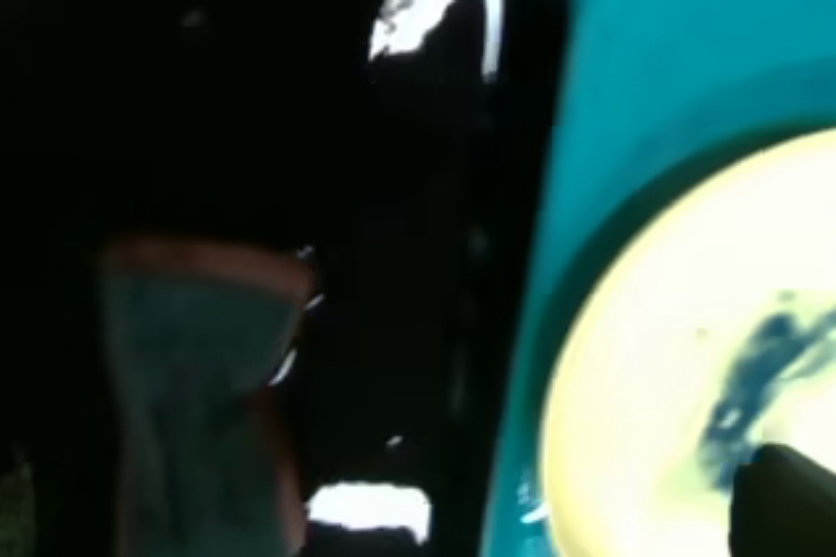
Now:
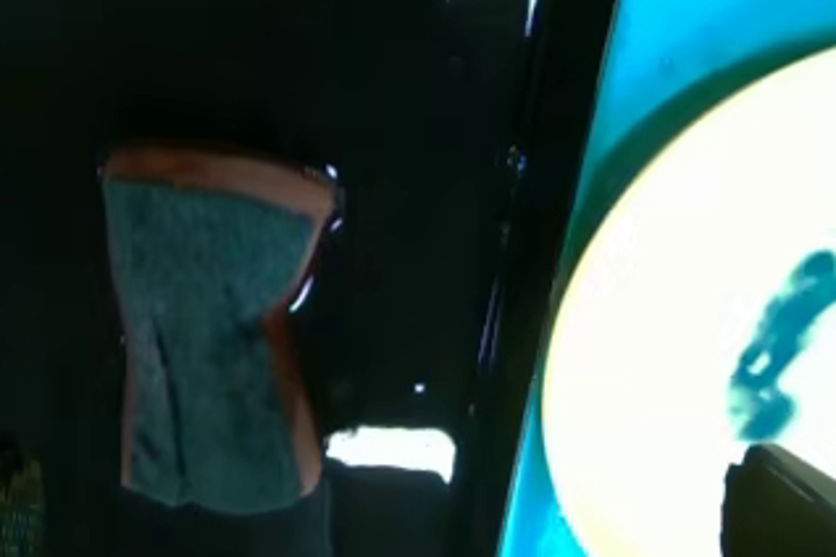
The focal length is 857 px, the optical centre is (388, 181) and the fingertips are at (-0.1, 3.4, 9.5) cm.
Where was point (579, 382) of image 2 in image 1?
[575, 441]
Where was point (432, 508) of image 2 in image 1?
out of view
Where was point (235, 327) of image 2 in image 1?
[225, 401]
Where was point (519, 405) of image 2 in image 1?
[487, 460]
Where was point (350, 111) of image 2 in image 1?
[325, 198]
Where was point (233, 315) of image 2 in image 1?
[223, 391]
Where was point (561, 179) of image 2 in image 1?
[515, 252]
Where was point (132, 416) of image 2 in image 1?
[129, 489]
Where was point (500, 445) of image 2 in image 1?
[468, 497]
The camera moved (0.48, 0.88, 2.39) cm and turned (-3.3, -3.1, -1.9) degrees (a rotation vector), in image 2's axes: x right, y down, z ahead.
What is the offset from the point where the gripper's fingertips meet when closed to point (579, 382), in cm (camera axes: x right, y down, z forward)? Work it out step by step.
In image 1: (575, 441)
Lens distortion: too large to triangulate
Depth ≈ 22.7 cm
Right of the camera = (x - centre x) × depth / focal length = (579 - 388) × 22.7 / 857 = 5.1 cm
Down from the camera = (y - centre y) × depth / focal length = (382 - 181) × 22.7 / 857 = 5.3 cm
From the fingertips = (right, down, depth) - fingertips = (5.1, 5.3, 22.7) - (-0.1, 3.4, 9.5) = (5.2, 1.9, 13.2) cm
Between the fingers? no
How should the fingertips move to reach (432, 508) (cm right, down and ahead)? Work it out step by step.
In image 1: out of view, so can't triangulate
Depth ≈ 25.2 cm
Right of the camera = (x - centre x) × depth / focal length = (432 - 388) × 25.2 / 857 = 1.3 cm
Down from the camera = (y - centre y) × depth / focal length = (508 - 181) × 25.2 / 857 = 9.6 cm
From the fingertips = (right, down, depth) - fingertips = (1.3, 9.6, 25.2) - (-0.1, 3.4, 9.5) = (1.4, 6.2, 15.7) cm
Between the fingers? no
